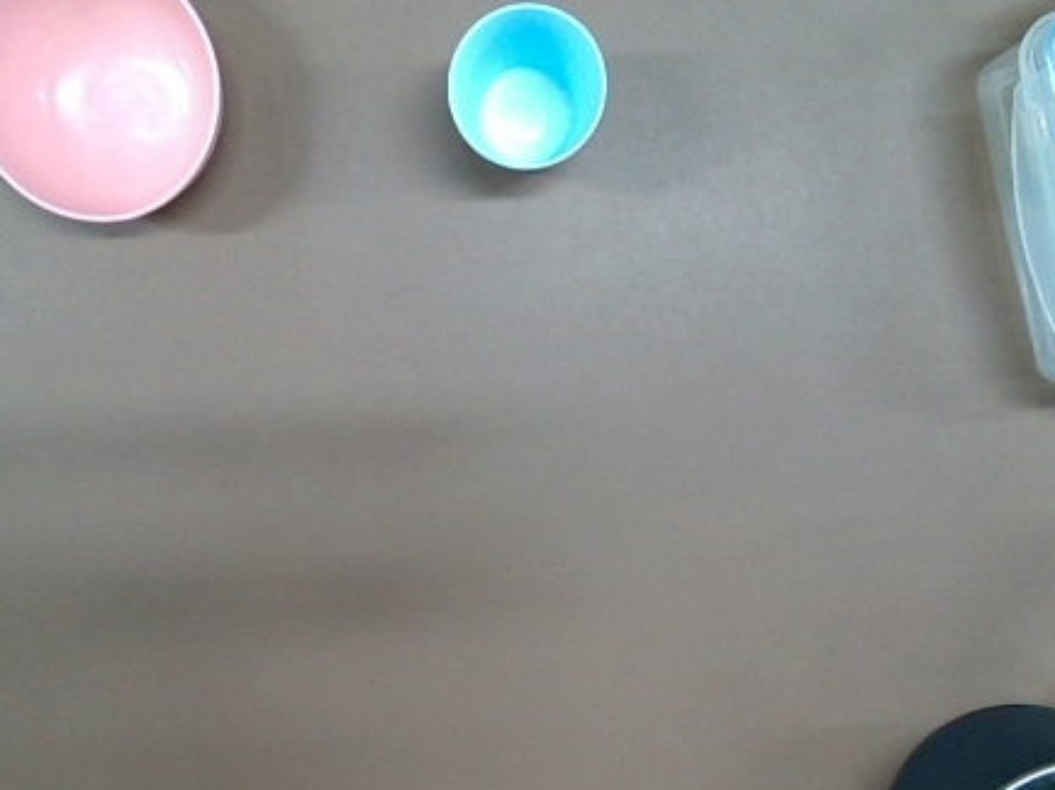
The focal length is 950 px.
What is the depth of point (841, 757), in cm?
60.1
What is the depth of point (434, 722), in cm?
60.5
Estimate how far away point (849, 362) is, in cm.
55.2
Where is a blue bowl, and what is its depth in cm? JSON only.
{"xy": [527, 69], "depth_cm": 51.6}
